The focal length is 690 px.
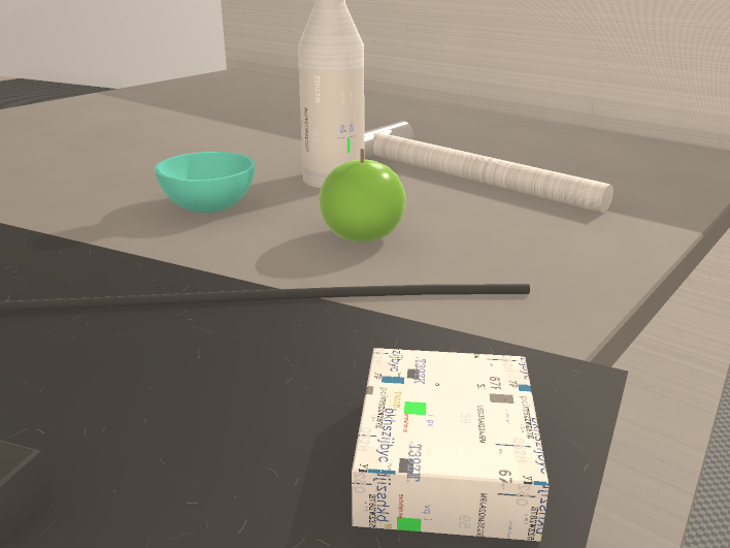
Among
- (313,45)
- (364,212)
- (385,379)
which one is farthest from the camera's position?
(313,45)

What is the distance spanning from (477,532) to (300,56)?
0.453m

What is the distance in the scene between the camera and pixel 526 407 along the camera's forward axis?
0.969ft

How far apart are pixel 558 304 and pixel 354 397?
0.162 metres

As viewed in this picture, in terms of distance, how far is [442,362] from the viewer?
1.069 feet

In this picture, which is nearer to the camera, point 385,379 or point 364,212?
point 385,379

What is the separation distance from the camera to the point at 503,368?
0.321 m

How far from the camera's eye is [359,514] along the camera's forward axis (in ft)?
0.888

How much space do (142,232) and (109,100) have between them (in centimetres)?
51.8

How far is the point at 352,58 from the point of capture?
23.35 inches

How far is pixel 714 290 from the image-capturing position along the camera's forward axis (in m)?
0.818

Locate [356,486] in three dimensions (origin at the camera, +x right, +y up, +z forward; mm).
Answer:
(-3, -81, 265)

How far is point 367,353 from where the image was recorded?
38.7 cm

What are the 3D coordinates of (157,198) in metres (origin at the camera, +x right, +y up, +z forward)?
(-0.185, 0.067, 0.615)

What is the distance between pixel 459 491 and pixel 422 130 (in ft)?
2.049

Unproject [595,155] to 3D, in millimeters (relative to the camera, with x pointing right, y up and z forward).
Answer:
(247, 127, 736)

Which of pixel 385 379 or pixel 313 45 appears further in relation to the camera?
pixel 313 45

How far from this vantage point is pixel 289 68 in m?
1.124

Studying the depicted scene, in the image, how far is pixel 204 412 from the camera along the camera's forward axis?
34.0 centimetres

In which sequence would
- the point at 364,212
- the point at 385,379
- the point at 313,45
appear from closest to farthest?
the point at 385,379
the point at 364,212
the point at 313,45

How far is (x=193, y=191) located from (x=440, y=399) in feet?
1.070

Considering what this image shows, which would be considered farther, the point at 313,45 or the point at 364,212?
the point at 313,45

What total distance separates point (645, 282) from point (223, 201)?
0.329 metres
